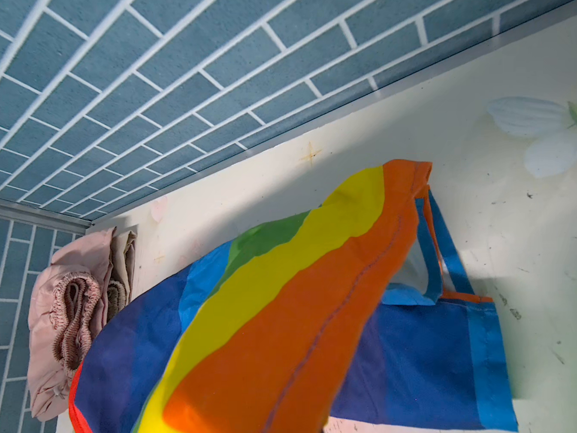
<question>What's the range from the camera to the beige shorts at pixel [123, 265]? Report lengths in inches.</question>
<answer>21.6 in</answer>
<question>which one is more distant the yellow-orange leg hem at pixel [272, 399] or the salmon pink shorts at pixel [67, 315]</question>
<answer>the salmon pink shorts</answer>
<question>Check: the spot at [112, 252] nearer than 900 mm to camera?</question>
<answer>yes</answer>
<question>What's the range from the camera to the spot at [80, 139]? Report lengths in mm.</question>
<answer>452 mm</answer>
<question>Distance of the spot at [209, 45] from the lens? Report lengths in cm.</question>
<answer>32.0 cm</answer>
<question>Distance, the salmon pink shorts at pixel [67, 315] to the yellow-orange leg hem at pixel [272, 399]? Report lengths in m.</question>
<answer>0.536 m</answer>
